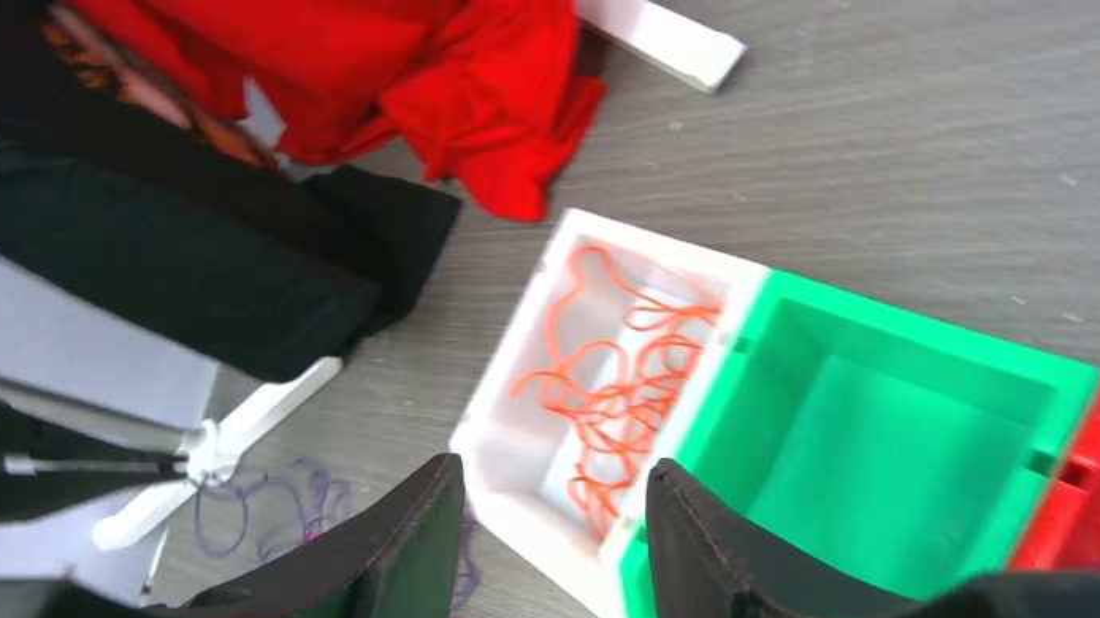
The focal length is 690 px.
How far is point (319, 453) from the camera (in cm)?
55.7
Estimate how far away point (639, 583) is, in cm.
29.3
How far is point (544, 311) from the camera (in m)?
0.365
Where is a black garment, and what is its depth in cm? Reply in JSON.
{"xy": [140, 252], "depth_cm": 32.2}
